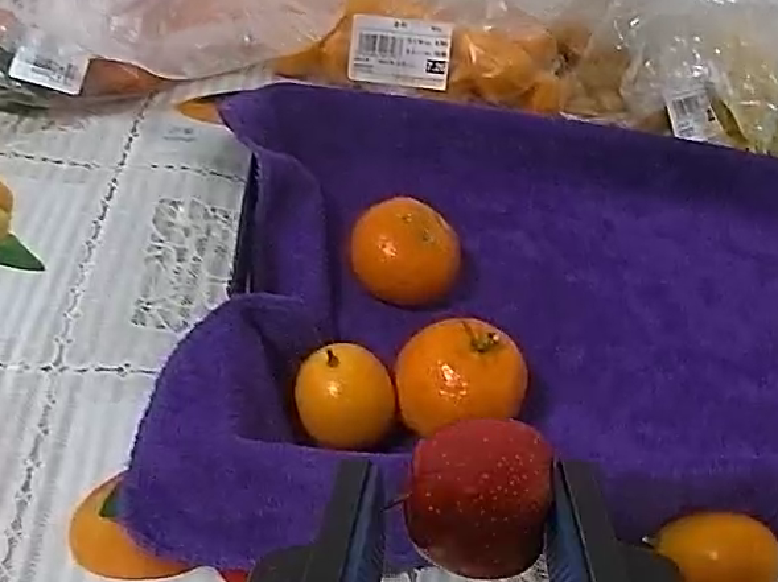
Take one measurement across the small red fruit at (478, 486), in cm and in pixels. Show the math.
Physical span ~ 2.4 cm
Edge pixels: (468, 579), (486, 419)
Apparent span = sqrt((486 - 468)**2 + (579 - 419)**2) = 161 px
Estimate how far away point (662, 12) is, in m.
0.40
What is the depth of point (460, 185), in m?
0.38
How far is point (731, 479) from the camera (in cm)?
24.4
